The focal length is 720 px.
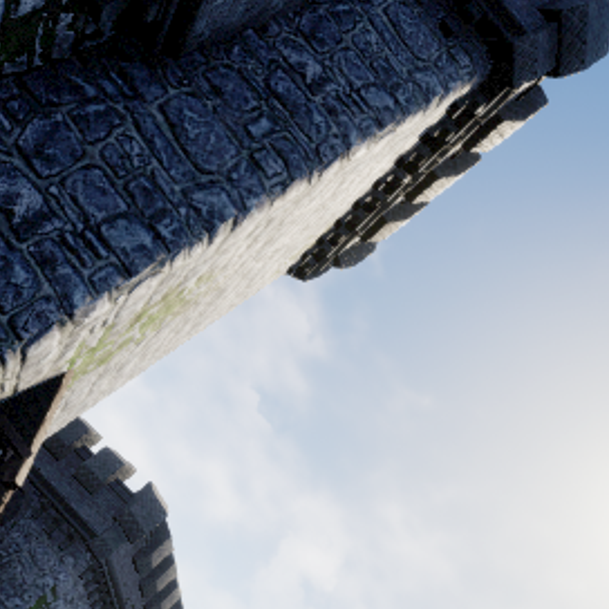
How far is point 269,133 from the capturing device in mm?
10267

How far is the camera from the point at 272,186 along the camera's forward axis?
10054 mm

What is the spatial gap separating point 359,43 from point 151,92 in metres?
3.94

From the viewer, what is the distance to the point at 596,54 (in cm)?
1426

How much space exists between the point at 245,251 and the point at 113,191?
3.63 meters

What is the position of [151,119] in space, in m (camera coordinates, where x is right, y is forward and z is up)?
(-2.03, 9.52, 2.51)

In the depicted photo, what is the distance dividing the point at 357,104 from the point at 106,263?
4938mm

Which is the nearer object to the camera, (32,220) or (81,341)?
(32,220)

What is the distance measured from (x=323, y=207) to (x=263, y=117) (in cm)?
388

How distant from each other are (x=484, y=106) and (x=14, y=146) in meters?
9.05

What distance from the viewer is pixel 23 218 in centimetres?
834

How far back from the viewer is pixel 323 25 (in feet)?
37.8

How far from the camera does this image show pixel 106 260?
858cm

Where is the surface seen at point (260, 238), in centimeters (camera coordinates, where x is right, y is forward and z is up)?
(-72, 1211, 117)

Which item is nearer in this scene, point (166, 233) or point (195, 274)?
point (166, 233)

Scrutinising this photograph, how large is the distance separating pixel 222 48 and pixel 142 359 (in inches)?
302

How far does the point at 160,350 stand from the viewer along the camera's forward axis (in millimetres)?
16661

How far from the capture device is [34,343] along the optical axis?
8186 millimetres

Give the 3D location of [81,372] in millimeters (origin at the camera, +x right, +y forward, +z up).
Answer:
(-3586, 11867, -1046)

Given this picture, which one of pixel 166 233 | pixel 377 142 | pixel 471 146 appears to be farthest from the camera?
pixel 471 146

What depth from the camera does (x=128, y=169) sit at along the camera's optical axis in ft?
29.9

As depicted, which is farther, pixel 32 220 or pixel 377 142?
pixel 377 142

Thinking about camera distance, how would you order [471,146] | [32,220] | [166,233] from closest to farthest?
[32,220]
[166,233]
[471,146]
